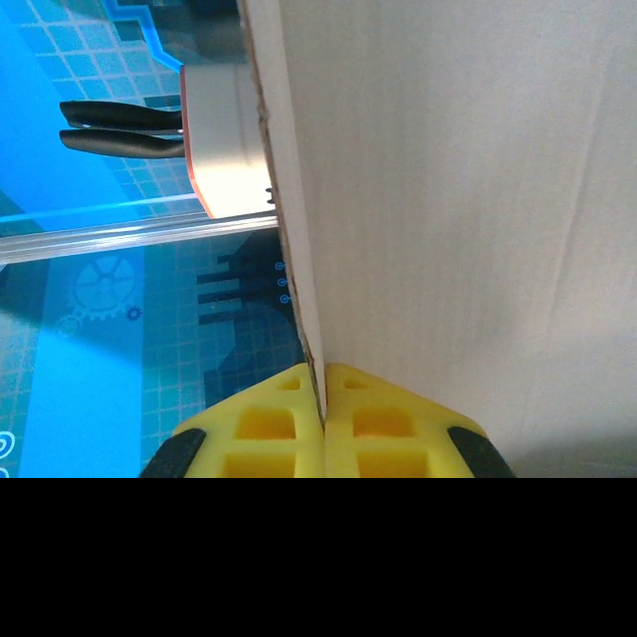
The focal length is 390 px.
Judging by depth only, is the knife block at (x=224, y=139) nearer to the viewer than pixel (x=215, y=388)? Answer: Yes.
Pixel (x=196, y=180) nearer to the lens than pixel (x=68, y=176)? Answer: Yes.
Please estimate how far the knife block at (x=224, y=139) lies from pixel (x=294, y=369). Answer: Around 297 mm.
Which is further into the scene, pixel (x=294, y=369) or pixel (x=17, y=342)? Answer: Pixel (x=17, y=342).
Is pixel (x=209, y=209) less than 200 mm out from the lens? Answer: No.
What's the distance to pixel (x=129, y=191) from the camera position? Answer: Around 736 mm.
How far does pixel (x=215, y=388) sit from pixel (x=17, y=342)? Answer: Around 384 mm.
